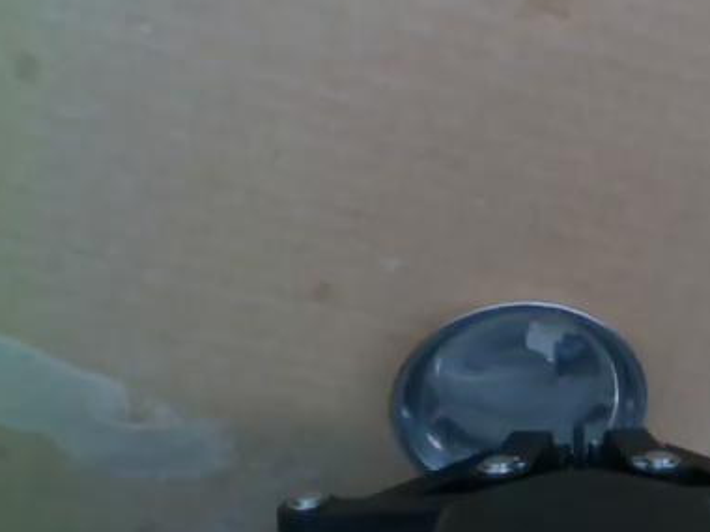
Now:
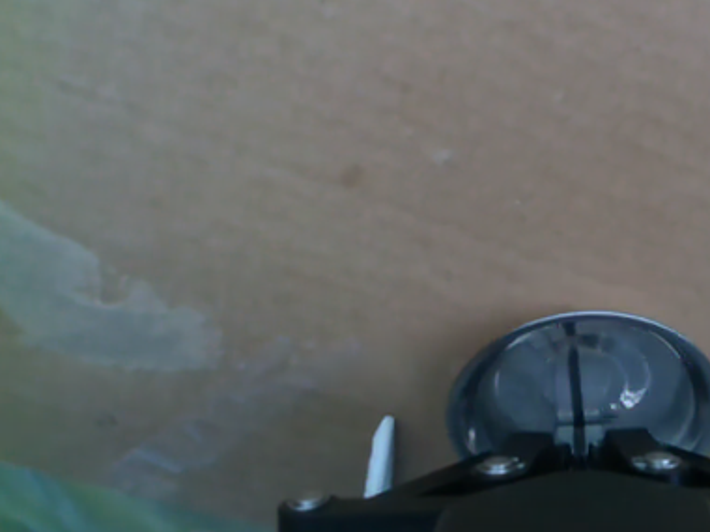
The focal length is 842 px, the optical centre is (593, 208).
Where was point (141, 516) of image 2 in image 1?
out of view
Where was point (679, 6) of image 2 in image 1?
[565, 118]
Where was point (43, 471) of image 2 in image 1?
out of view
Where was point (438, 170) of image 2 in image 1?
[392, 277]
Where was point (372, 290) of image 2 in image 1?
[354, 384]
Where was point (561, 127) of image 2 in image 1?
[488, 228]
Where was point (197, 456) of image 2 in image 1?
out of view
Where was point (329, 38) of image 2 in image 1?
[285, 184]
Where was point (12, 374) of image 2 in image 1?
[64, 495]
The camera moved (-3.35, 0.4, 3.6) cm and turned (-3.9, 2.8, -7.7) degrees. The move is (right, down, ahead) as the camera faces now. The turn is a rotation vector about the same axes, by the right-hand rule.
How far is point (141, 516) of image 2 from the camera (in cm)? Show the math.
Same point in image 1: out of view, so can't triangulate
Estimated depth ≈ 26.2 cm
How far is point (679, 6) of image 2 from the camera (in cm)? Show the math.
Same point in image 1: (565, 118)
Lens distortion: small
With the camera's turn undone = (565, 118) rotated by (3.9, -2.8, 7.7) degrees = (540, 54)
Shift in x = 540 - 679 = -139 px
Pixels from centre = 540 - 593 = -53 px
Depth = (focal length · move right - pixels from centre · move ahead) / shift = (842 · (-3.35) - (-53) · 3.6) / (-139) = (-2820.7 - (-190.8)) / (-139) = -2629.9 / (-139) = 18.9 cm
